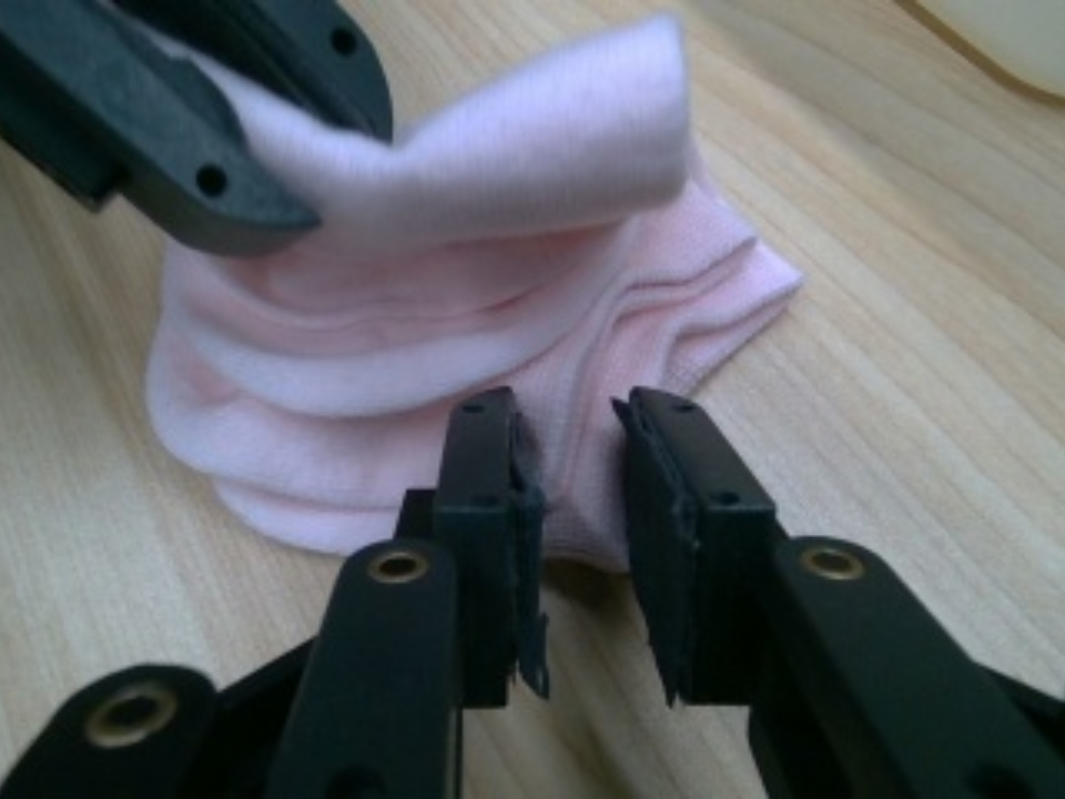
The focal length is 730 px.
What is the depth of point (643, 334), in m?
0.104
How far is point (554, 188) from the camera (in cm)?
7.5
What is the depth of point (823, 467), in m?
0.116
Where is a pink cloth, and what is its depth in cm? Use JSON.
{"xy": [470, 357], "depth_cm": 9.2}
